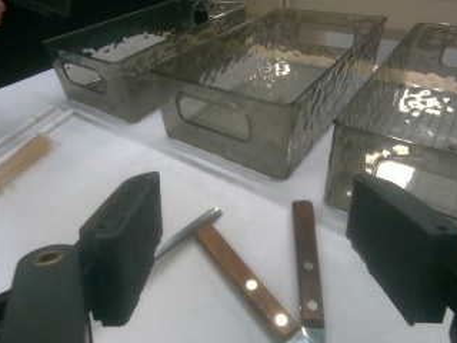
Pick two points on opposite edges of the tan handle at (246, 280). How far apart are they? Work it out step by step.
Physical size ≈ 1.4 cm
Opposite edges: (237, 289), (255, 274)
Apparent size = sqrt((255 - 237)^2 + (289 - 274)^2) = 23 px
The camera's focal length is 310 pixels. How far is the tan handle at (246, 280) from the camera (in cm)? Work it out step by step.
Distance = focal length * physical size / apparent size = 310 * 1.4 / 23 = 18.9 cm
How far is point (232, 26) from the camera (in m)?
0.458
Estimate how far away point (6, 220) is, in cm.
26.6
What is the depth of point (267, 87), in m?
0.421
